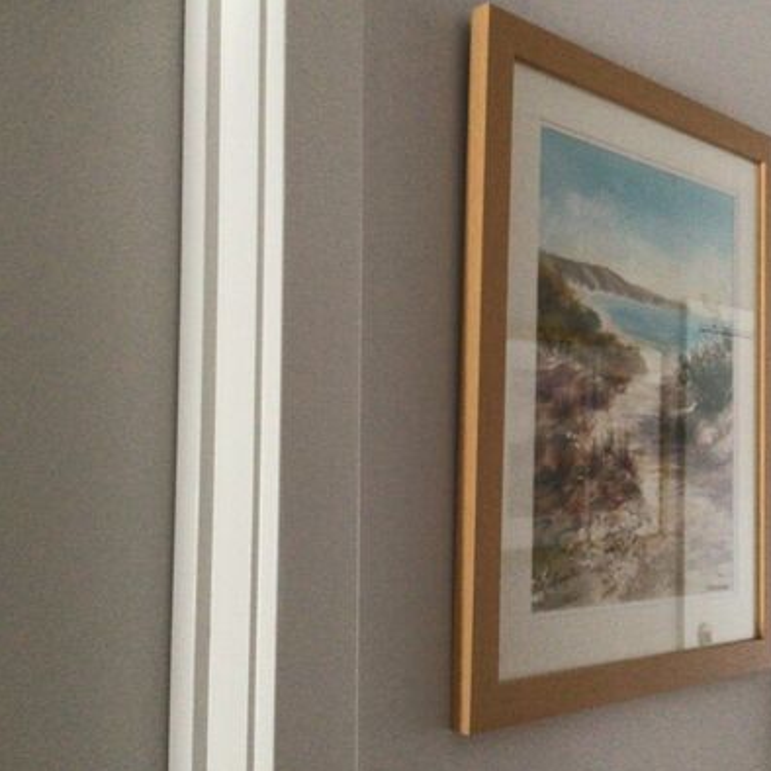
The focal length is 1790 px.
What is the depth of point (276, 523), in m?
1.61
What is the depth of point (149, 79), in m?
1.67
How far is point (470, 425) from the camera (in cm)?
177.5
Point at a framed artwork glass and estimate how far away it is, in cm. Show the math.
Pixel: (613, 388)
Endpoints: (601, 59), (619, 699)
Size in the image = sqrt((619 - 601)^2 + (699 - 59)^2) = 640 px
Actual size ≈ 69.0 cm
Depth = focal length * actual size / size in the image = 1790 * 69.0 / 640 = 193.0 cm
